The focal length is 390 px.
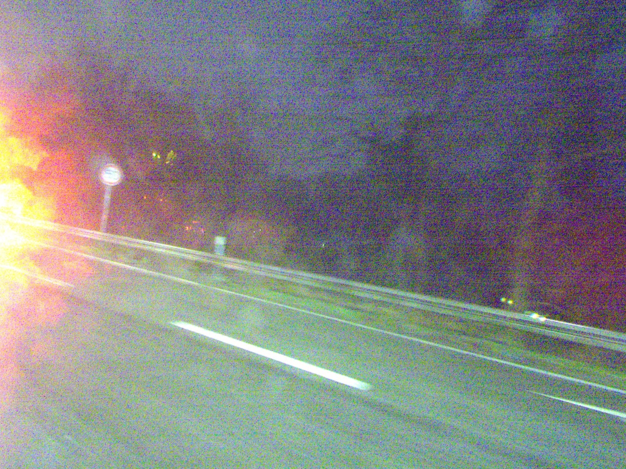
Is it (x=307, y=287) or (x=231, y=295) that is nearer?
(x=231, y=295)

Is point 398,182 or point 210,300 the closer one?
point 210,300

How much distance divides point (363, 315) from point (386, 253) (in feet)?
32.3

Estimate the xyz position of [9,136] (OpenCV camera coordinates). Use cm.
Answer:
(-1847, -570, 2326)

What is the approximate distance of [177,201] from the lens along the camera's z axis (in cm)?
2033

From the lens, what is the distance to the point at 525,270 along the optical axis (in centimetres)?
1180

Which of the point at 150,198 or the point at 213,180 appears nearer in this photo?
the point at 213,180

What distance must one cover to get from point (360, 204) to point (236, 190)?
5.81 m

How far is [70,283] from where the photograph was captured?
25.6 feet

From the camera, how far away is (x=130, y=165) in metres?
14.3

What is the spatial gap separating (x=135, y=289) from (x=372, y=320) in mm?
5112

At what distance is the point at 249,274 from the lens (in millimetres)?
12304

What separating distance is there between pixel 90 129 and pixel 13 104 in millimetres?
5913

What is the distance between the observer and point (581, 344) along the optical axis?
6813 mm

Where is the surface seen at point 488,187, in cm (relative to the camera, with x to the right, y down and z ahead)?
(790, -204, 1759)

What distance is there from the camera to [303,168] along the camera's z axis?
865 inches

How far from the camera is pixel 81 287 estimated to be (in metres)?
7.55

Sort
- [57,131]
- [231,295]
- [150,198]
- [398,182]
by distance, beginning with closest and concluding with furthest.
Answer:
[231,295], [398,182], [150,198], [57,131]

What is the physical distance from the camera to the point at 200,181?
694 inches

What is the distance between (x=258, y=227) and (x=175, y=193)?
9.17m

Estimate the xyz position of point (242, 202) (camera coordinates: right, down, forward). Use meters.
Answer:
(-3.09, -1.37, 17.00)

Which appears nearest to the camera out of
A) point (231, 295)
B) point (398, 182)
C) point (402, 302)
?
point (402, 302)

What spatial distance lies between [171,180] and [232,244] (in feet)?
25.5
